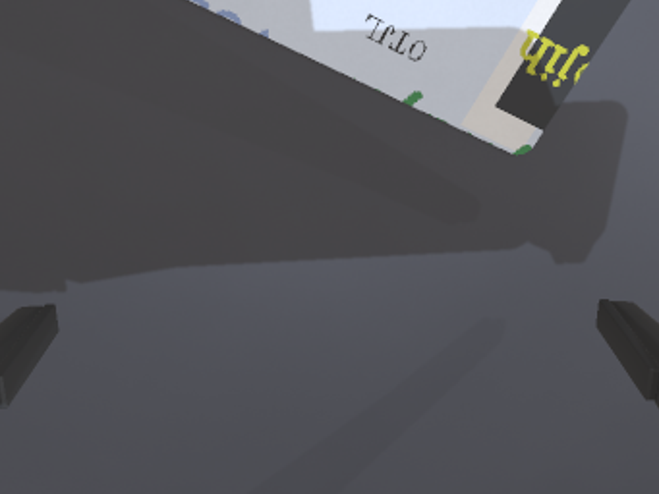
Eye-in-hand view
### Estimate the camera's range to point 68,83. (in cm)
14.1 cm

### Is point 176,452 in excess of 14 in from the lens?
nope

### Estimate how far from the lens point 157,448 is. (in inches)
7.5 in

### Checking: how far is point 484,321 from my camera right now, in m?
0.179 m

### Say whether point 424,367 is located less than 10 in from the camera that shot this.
yep

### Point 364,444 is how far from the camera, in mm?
195 mm

